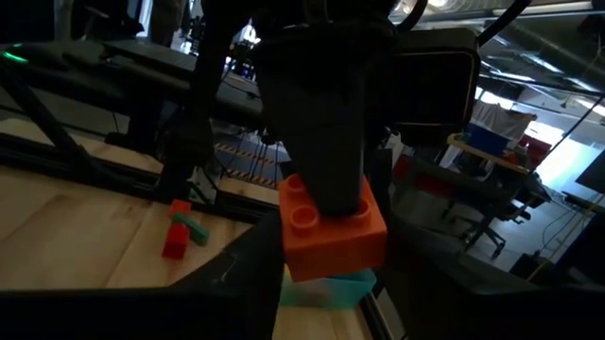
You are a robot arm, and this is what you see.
- Need depth of pixel (374, 25) from the camera. No need to be exact.
- Looking through the camera, pixel (374, 25) is about 5 inches away.
- is pixel (156, 125) more distant from the lens than pixel (524, 139)
- no
- camera to pixel (252, 127) distance pls
No need to be exact.
- The z-distance from the camera to pixel (252, 127) is 37 inches.
- From this vantage point, how far off is pixel (561, 178)? No need to be exact.
- The scene depth at pixel (561, 178) is 144 inches.
- I want to know how far pixel (485, 169) is from the camera. No need to be exact.
- In camera coordinates, pixel (485, 169) has a depth of 138 inches.
- Please tell me the depth of pixel (233, 103) as seen from the camera. No need to be exact.
- In this image, the depth of pixel (233, 103) is roughly 35 inches.
